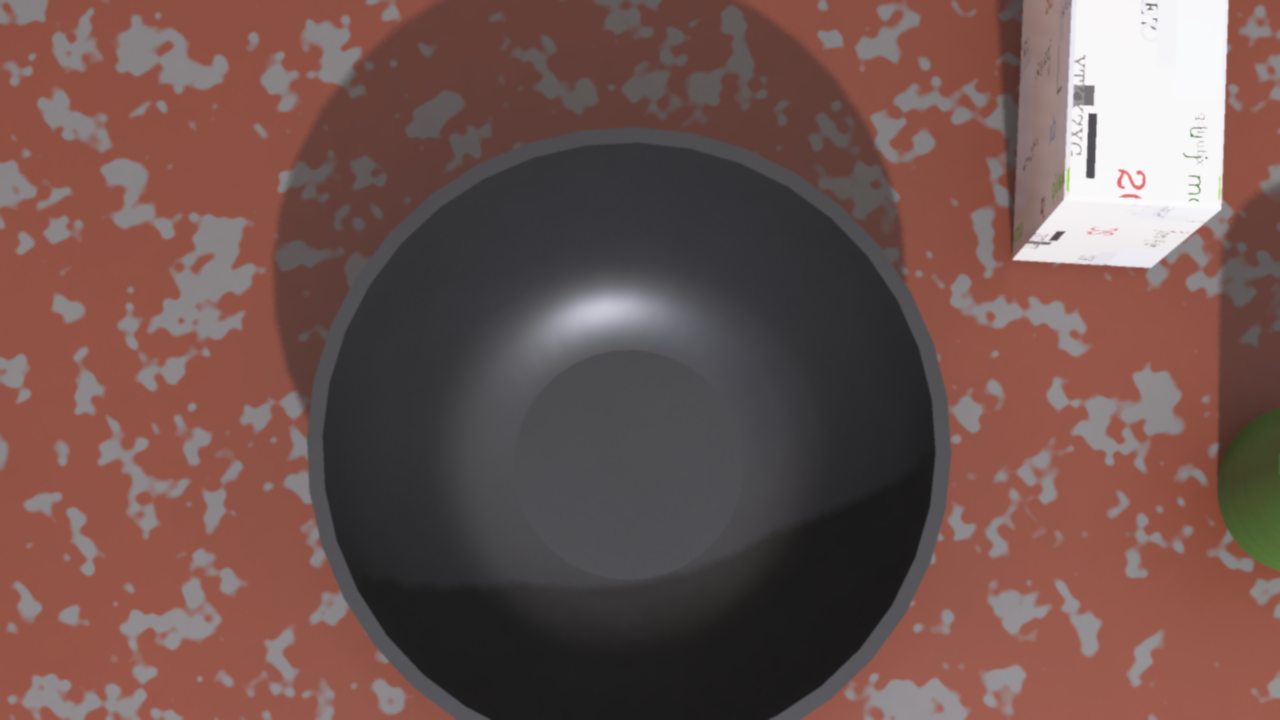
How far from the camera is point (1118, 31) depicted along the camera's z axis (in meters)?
0.541

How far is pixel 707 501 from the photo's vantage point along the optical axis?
601 mm

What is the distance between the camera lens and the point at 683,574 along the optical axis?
0.599m

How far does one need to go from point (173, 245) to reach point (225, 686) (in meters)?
0.093

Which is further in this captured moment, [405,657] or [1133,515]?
[1133,515]

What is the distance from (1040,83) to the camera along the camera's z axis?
58.1 cm

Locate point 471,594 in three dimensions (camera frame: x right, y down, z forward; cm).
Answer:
(-3.4, 4.7, 58.9)

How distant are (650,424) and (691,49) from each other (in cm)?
8.1

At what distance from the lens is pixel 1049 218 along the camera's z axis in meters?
0.558

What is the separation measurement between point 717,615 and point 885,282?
0.268 feet

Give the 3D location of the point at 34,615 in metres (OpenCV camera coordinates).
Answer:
(-0.125, 0.053, 0.601)

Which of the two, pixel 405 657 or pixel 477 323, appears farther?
pixel 477 323

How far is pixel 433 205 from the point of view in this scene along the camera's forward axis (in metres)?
0.561

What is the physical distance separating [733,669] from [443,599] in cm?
6.0

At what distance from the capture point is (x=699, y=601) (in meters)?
0.597

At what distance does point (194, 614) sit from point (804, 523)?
12.7 cm

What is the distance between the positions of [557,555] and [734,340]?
0.058 m

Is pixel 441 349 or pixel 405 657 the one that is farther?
pixel 441 349

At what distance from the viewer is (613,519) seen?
23.63 inches

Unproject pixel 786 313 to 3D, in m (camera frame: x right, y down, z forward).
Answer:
(0.030, -0.009, 0.594)

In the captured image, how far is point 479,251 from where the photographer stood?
0.585 m
